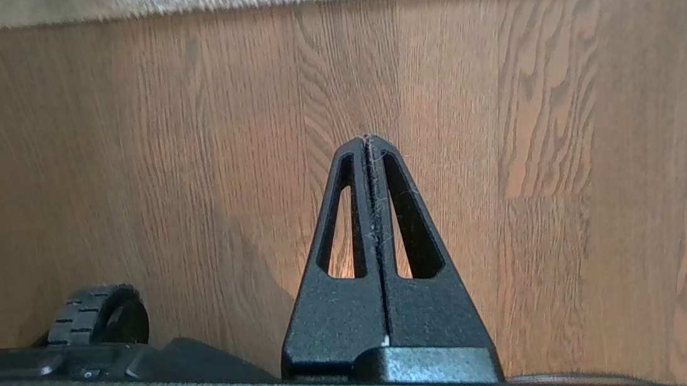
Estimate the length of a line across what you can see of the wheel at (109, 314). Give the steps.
Physical size ~ 10.7 cm
Endpoints: (56, 316), (146, 313)
Apparent size = sqrt((146 - 56)**2 + (316 - 313)**2) = 90 px
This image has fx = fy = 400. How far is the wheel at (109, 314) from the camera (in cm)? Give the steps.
Depth = focal length * physical size / apparent size = 400 * 10.7 / 90 = 47.6 cm
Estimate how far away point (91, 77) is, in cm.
52.1
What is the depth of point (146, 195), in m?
0.552
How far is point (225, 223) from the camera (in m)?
0.556
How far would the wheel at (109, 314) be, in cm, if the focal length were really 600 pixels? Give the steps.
Depth = focal length * physical size / apparent size = 600 * 10.7 / 90 = 71.3 cm
